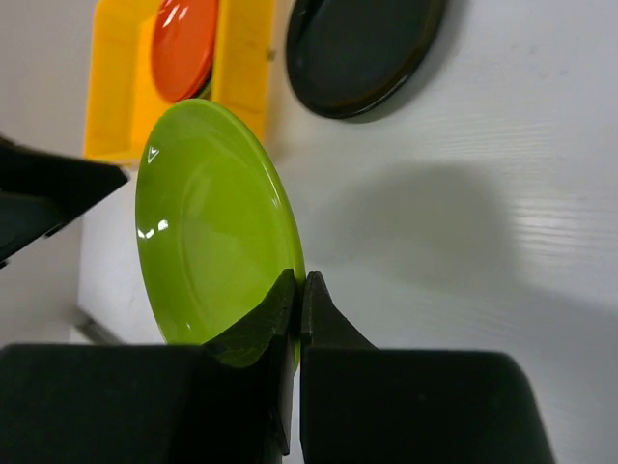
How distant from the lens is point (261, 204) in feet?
0.57

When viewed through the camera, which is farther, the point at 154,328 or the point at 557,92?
the point at 154,328

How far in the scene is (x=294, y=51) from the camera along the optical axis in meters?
0.33

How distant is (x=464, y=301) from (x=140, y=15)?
618 millimetres

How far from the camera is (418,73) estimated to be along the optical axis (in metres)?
0.27

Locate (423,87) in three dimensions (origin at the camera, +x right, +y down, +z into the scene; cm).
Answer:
(7.4, -10.0, 26.5)

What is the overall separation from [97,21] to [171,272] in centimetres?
53.0

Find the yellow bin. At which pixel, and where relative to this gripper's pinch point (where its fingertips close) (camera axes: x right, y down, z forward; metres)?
[241, 68], offset (-0.063, -0.165, 0.194)

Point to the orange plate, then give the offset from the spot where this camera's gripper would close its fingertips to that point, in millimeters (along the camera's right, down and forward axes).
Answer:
(185,43), offset (-145, -231, 281)

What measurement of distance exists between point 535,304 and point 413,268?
0.08 m

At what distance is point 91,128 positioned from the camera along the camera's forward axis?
1.864 feet

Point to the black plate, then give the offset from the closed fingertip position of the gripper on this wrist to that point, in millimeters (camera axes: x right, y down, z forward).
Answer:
(362, 48), offset (41, -161, 147)

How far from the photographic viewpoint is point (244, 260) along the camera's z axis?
18.9 centimetres

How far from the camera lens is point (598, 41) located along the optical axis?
0.645ft

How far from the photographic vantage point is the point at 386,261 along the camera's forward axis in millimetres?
277

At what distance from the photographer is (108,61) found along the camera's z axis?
576 millimetres

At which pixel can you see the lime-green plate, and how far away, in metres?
[208,222], 0.209 metres

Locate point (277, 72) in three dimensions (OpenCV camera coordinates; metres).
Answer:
(-0.040, -0.155, 0.374)

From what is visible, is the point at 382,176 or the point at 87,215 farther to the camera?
the point at 87,215

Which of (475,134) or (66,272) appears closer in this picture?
(475,134)

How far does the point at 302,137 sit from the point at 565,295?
23.8 centimetres
